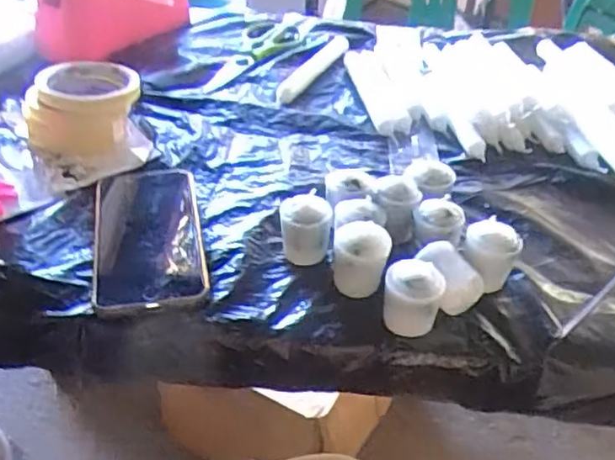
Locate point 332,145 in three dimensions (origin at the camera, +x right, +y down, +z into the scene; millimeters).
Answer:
(24, -81, 613)

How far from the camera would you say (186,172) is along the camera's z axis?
0.55 metres

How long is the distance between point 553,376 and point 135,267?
30.0 cm

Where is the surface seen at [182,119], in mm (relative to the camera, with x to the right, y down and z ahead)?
(-121, -107, 621)

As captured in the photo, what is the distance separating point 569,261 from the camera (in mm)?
498

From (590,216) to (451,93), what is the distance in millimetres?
301

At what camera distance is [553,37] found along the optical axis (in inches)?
31.08

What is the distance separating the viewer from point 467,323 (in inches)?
17.40

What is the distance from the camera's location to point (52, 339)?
0.45 metres

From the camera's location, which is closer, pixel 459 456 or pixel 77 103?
pixel 77 103

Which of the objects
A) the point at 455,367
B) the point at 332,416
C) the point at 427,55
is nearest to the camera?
the point at 455,367

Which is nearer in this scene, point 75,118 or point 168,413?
point 75,118

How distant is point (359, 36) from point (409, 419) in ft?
2.40

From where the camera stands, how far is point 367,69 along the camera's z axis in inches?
29.67

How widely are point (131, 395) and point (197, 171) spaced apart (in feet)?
2.37

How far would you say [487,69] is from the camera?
2.395 ft

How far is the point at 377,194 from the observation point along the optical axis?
0.49 metres

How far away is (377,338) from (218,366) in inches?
4.37

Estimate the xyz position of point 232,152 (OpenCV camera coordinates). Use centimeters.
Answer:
(-6.8, -7.1, 58.7)

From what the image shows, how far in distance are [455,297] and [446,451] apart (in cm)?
86.9

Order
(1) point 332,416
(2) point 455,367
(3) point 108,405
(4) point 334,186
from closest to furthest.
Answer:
(2) point 455,367
(4) point 334,186
(1) point 332,416
(3) point 108,405

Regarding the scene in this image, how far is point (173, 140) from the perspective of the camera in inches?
23.13

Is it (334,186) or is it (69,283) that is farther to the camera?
(334,186)
